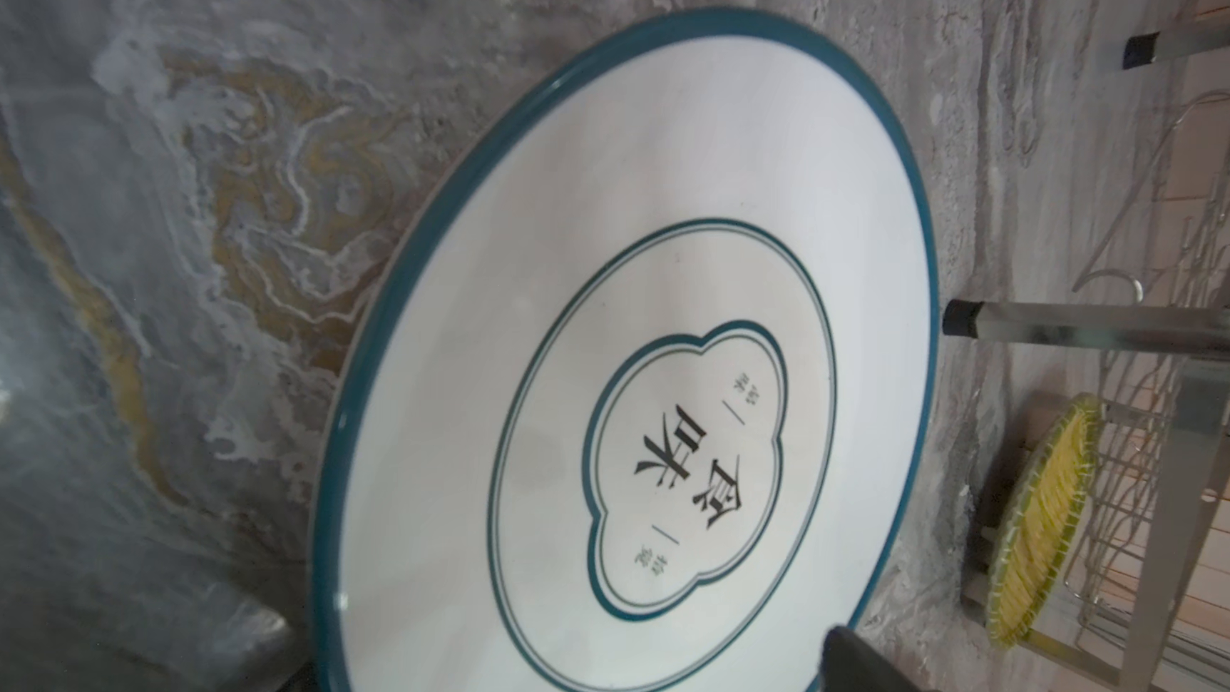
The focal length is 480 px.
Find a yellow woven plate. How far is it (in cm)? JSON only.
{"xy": [1047, 526], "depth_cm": 36.5}
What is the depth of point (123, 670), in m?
0.079
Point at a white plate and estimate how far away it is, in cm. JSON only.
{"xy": [629, 414], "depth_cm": 12.2}
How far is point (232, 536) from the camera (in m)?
0.084
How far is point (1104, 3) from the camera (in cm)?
25.1
